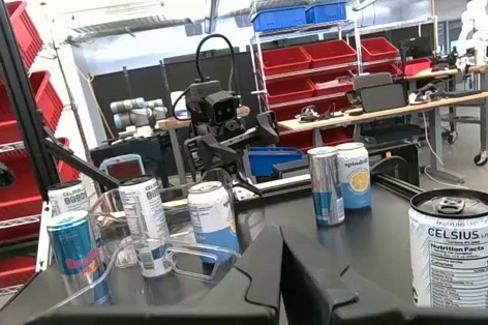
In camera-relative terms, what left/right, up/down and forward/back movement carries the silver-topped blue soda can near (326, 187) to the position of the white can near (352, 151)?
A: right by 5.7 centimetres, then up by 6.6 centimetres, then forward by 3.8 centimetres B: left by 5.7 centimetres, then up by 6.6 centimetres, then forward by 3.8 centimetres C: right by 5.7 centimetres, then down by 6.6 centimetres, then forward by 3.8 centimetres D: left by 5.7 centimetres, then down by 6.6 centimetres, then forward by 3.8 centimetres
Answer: A
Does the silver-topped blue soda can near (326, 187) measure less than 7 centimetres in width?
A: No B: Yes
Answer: B
